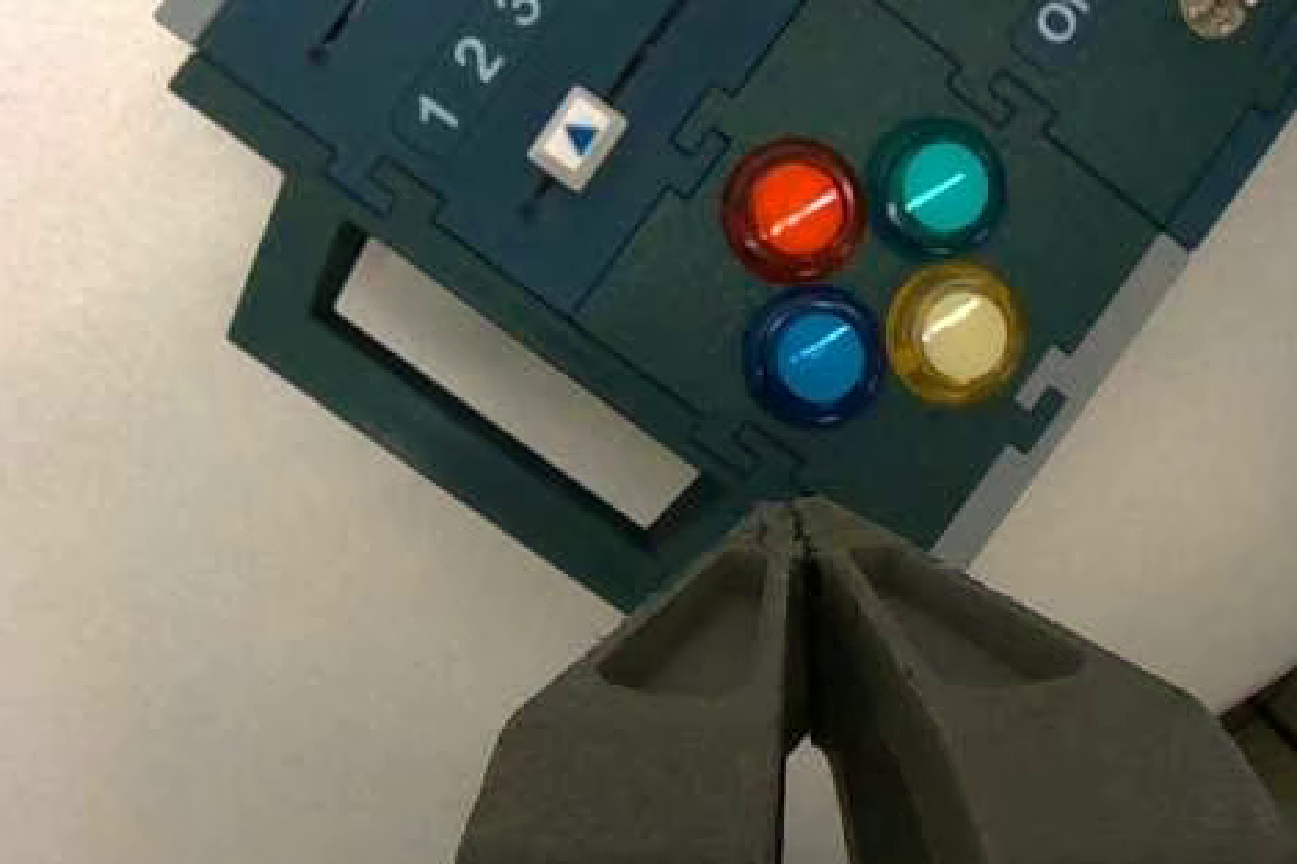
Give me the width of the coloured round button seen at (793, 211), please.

About 0.032 m across.

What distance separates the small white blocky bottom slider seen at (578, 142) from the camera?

0.260 m, roughly.

